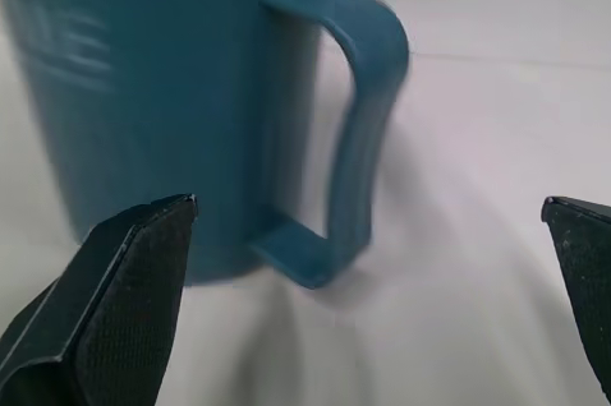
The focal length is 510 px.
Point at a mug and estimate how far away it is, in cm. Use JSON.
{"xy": [221, 46], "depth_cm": 10.6}
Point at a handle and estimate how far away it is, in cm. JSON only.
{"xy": [367, 49], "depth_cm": 10.4}
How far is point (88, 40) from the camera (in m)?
0.101
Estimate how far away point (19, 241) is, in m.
0.153
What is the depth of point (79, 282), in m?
0.065
